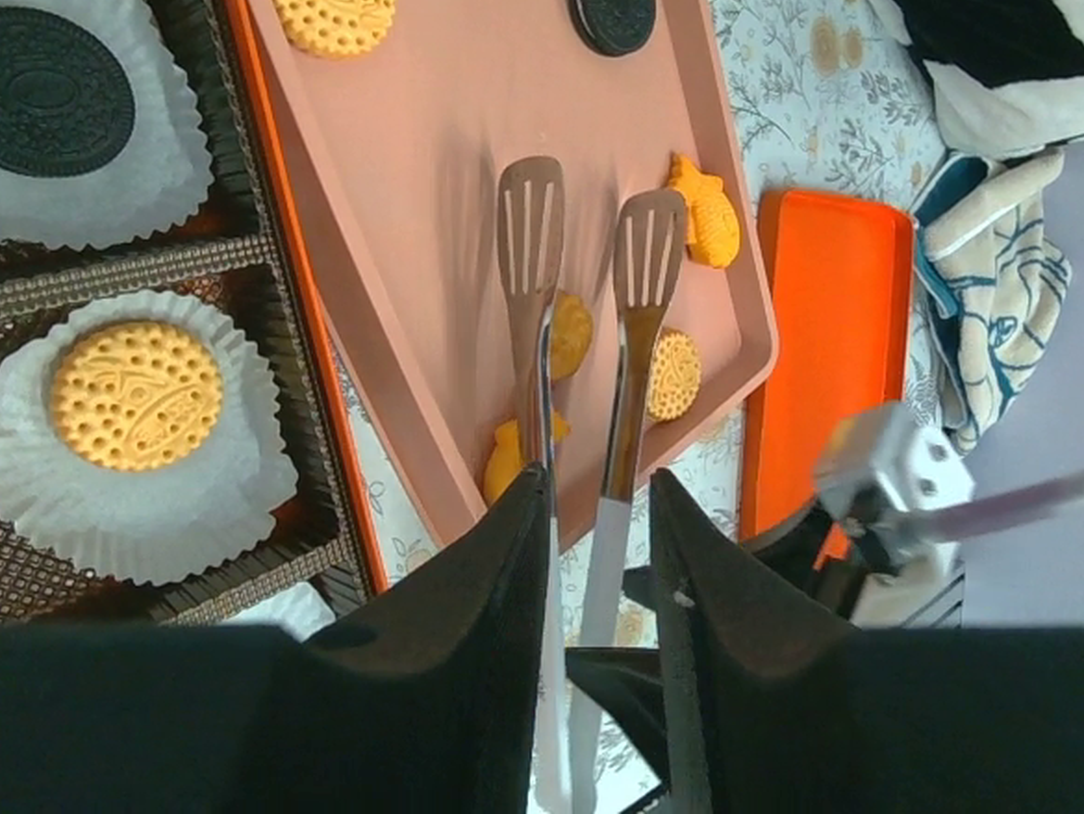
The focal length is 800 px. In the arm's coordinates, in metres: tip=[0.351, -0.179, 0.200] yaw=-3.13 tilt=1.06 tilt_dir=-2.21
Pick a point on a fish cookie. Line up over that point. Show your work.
Fish cookie: at (138, 379)
Spot straight below the gripper: (228, 397)
Offset right in the picture ≈ -0.027 m
Offset up in the picture ≈ 0.008 m
Picture right, in the arm's axes = (cos(yaw), sin(yaw)) = (cos(-3.13), sin(-3.13)) = (-1.000, -0.012)
Picture up, in the arm's axes = (-sin(yaw), cos(yaw)) = (0.012, -1.000)
Move = offset right · picture right + offset up · picture up = -0.027 · (-1.000, -0.012) + 0.008 · (0.012, -1.000) = (0.027, -0.008) m
Goal = tip + move = (0.351, -0.179) + (0.027, -0.008) = (0.378, -0.187) m
Distance to move = √(0.027² + (-0.008)²) = 0.028 m
Lined up already (within 0.02 m)? 0.028 ≥ 0.02, so no
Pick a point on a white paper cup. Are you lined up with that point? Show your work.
White paper cup: at (138, 525)
Spot straight below the gripper: (228, 397)
Offset right in the picture ≈ -0.027 m
Offset up in the picture ≈ -0.040 m
Picture right, in the arm's axes = (cos(yaw), sin(yaw)) = (cos(-3.13), sin(-3.13)) = (-1.000, -0.012)
Picture up, in the arm's axes = (-sin(yaw), cos(yaw)) = (0.012, -1.000)
Move = offset right · picture right + offset up · picture up = -0.027 · (-1.000, -0.012) + (-0.040) · (0.012, -1.000) = (0.027, 0.040) m
Goal = tip + move = (0.351, -0.179) + (0.027, 0.040) = (0.378, -0.139) m
Distance to move = √(0.027² + 0.040²) = 0.048 m
Lined up (within 0.02 m)? 0.048 ≥ 0.02, so no
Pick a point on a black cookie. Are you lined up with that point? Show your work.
Black cookie: at (34, 99)
Spot straight below the gripper: (228, 397)
Offset right in the picture ≈ -0.050 m
Offset up in the picture ≈ 0.088 m
Picture right, in the arm's axes = (cos(yaw), sin(yaw)) = (cos(-3.13), sin(-3.13)) = (-1.000, -0.012)
Picture up, in the arm's axes = (-sin(yaw), cos(yaw)) = (0.012, -1.000)
Move = offset right · picture right + offset up · picture up = -0.050 · (-1.000, -0.012) + 0.088 · (0.012, -1.000) = (0.051, -0.087) m
Goal = tip + move = (0.351, -0.179) + (0.051, -0.087) = (0.402, -0.266) m
Distance to move = √(0.051² + (-0.087)²) = 0.101 m
Lined up (within 0.02 m)? 0.101 ≥ 0.02, so no
